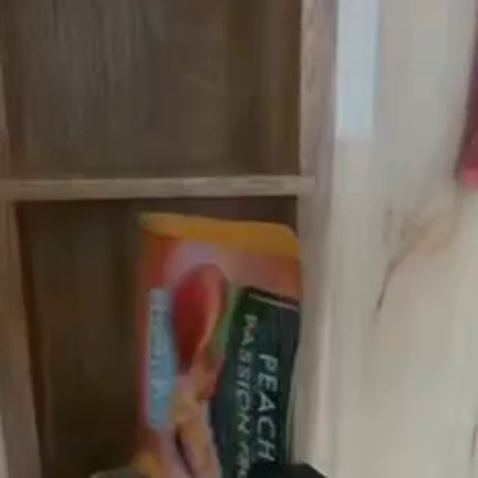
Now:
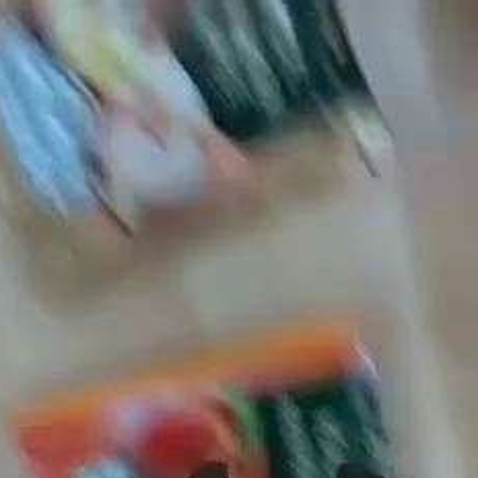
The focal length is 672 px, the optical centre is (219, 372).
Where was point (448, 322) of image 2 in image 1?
out of view
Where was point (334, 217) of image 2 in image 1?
out of view
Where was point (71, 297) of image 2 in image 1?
out of view
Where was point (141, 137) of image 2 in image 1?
out of view
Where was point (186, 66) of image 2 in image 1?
out of view
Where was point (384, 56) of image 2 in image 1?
out of view
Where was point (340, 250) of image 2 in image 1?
out of view
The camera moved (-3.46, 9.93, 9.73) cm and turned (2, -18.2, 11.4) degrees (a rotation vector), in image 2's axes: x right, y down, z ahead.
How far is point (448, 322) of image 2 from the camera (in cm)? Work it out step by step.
Same point in image 1: out of view, so can't triangulate
Depth ~ 13.2 cm
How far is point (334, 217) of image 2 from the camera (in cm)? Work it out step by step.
Same point in image 1: out of view, so can't triangulate
Depth ~ 12.8 cm
